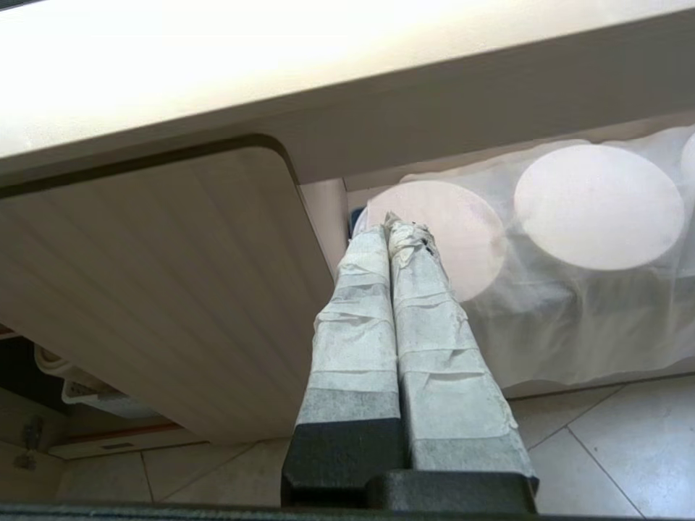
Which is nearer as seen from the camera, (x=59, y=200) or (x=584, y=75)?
(x=584, y=75)

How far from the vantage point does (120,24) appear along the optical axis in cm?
43.8

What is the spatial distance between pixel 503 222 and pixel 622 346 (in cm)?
30.4

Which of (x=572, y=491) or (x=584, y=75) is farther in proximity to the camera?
(x=572, y=491)

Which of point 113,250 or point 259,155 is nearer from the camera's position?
point 259,155

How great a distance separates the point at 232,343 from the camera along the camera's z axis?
64.0 centimetres

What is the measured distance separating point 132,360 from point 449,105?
1.847 feet

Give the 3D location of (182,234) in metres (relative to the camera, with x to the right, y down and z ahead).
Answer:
(-0.157, -0.025, 0.436)

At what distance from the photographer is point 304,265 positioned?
49.6 cm

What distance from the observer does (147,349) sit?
0.634 meters

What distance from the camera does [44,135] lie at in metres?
0.352

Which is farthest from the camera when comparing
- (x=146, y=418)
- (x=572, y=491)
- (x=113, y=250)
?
(x=146, y=418)

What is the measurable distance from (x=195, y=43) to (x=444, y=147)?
0.229 m

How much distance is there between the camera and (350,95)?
1.078ft

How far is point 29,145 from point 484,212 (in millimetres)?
613

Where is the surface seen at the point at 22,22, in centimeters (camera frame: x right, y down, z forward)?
(-34.8, -25.4, 48.7)

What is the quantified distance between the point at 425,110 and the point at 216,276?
28.5cm

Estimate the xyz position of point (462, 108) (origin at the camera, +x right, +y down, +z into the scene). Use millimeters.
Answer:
(87, -115, 349)

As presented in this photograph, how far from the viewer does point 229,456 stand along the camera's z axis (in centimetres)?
108.8

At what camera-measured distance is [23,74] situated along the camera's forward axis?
418 millimetres

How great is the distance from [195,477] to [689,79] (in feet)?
3.802

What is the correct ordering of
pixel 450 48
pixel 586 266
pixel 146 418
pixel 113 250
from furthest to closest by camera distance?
pixel 146 418, pixel 586 266, pixel 113 250, pixel 450 48

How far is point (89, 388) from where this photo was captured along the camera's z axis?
0.962 metres
